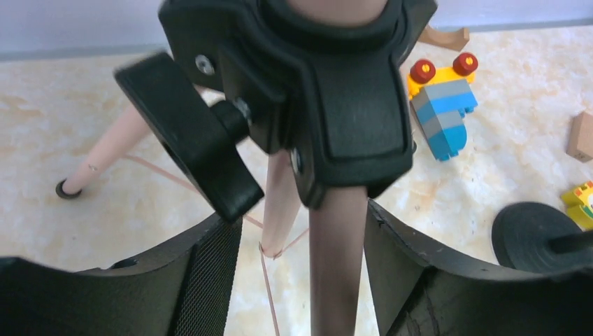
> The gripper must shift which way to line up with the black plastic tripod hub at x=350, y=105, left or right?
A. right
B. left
A
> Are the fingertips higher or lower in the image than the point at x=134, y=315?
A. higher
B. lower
A
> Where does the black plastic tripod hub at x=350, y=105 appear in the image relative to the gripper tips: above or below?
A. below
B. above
B
